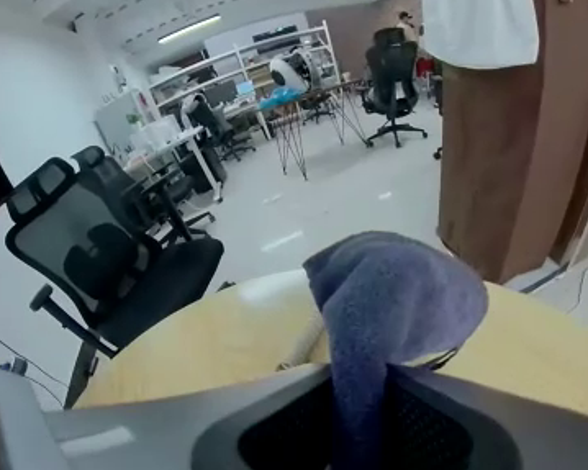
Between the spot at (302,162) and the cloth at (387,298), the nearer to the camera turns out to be the cloth at (387,298).
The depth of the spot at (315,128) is 379 cm.
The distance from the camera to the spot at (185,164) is 291 cm.
